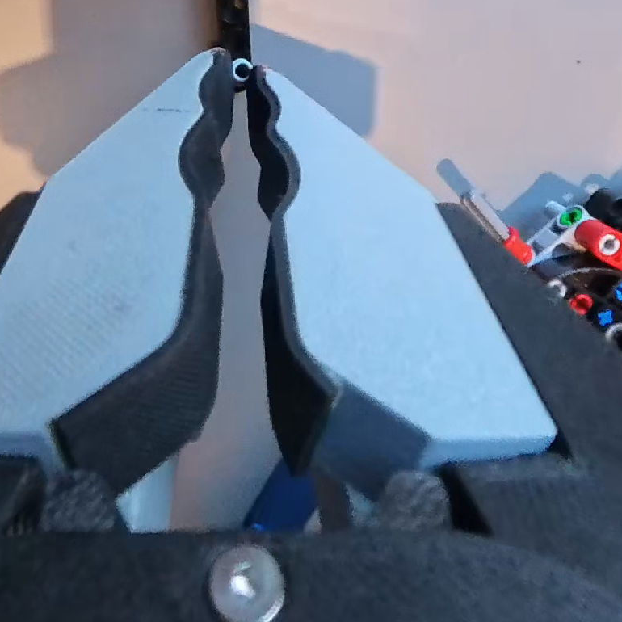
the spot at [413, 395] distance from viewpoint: 7.5cm
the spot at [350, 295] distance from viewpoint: 8.4cm
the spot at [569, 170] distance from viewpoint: 18.2cm
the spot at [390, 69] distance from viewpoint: 15.9cm
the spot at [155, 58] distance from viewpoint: 14.6cm
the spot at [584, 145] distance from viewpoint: 17.9cm
